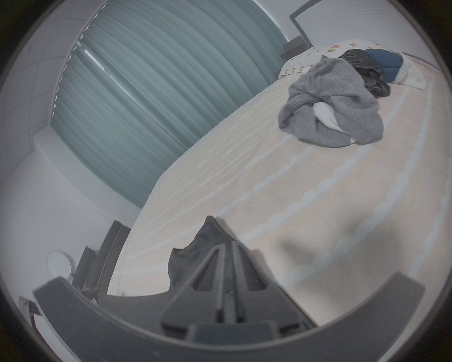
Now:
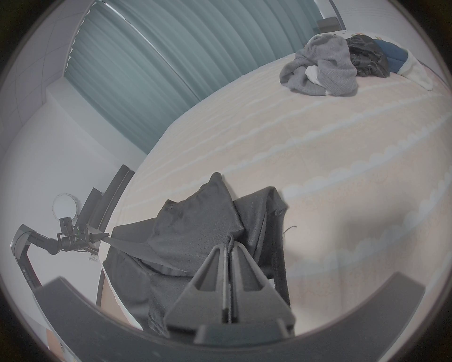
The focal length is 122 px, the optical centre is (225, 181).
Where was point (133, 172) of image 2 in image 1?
[126, 227]
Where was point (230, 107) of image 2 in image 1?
[223, 166]
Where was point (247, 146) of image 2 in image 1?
[274, 252]
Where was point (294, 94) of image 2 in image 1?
[308, 146]
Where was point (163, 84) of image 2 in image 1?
[147, 136]
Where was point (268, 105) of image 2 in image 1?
[280, 168]
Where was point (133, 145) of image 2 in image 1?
[124, 198]
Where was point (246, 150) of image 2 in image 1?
[275, 260]
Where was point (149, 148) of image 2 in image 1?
[140, 201]
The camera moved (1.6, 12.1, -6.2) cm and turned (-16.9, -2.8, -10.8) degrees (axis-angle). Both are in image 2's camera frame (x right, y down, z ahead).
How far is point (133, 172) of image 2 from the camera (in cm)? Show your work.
Same point in image 1: (126, 227)
Lens distortion: too large to triangulate
Depth by eye ≈ 193.3 cm
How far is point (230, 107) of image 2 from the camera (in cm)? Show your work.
Same point in image 1: (223, 166)
Lens distortion: too large to triangulate
Depth by eye ≈ 41.5 cm
